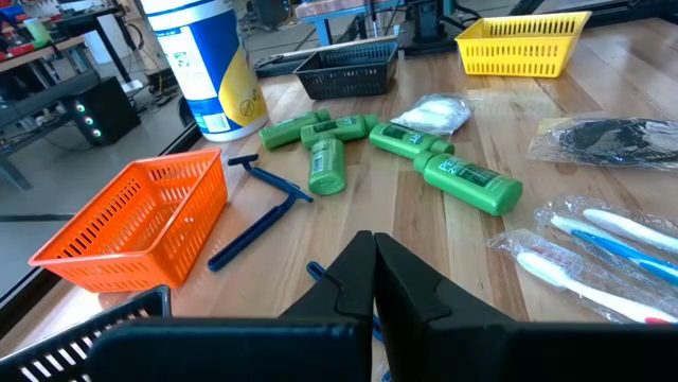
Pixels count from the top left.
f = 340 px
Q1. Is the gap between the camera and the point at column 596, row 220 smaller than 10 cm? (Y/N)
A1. N

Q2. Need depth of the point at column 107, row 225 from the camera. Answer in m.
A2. 0.332 m

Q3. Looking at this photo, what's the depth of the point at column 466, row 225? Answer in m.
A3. 0.286 m

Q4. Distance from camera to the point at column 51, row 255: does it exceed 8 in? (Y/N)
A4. Y

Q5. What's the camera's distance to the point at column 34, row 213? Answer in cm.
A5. 266.8 cm

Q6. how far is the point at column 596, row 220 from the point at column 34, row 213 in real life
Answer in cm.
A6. 355.2 cm

